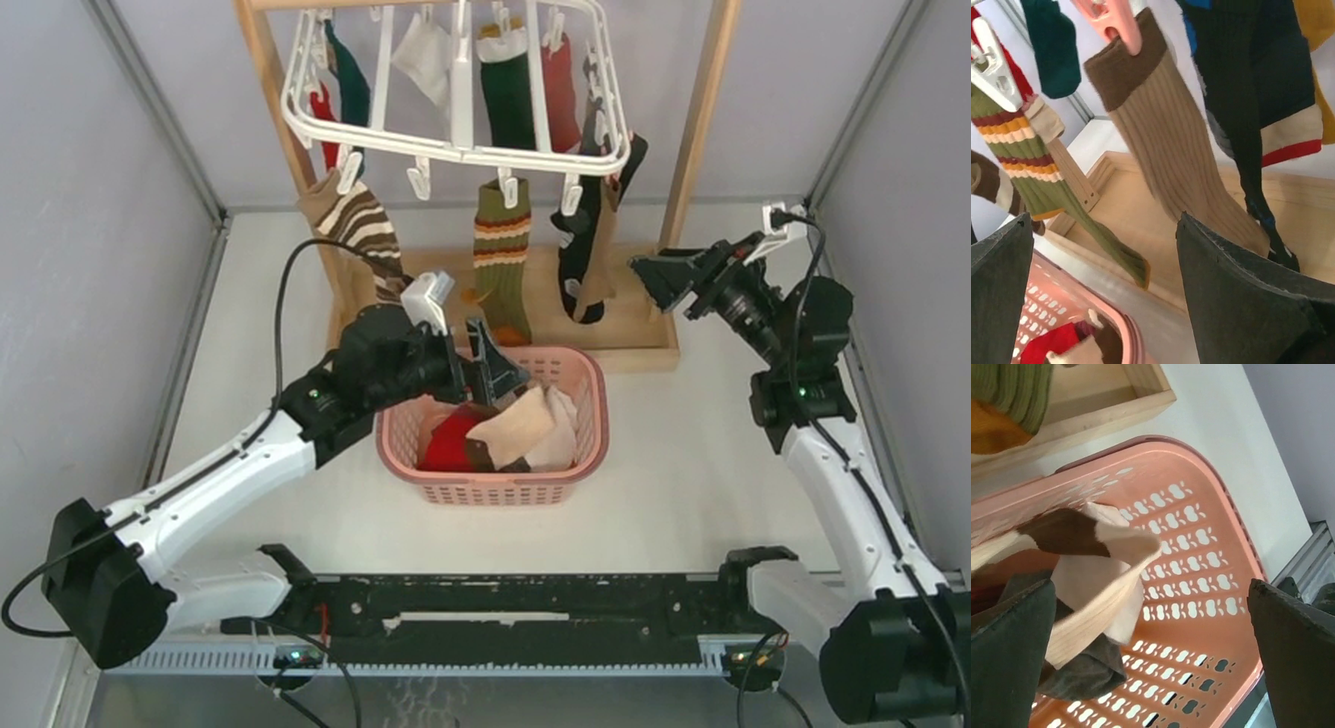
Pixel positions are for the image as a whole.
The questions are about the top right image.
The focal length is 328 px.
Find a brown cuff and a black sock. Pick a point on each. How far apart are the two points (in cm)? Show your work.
Brown cuff: at (1127, 74), depth ~ 18.4 cm
Black sock: at (1239, 91), depth ~ 26.0 cm
Gap in the image plane ~ 9.5 cm
Depth gap = 26.0 - 18.4 = 7.6 cm
Distance = sqrt(gap in the image plane**2 + depth gap**2) = sqrt(9.5**2 + 7.6**2) = 12.2 cm
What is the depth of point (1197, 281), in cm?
11.4
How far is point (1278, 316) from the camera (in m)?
0.06
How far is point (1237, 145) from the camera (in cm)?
29.4
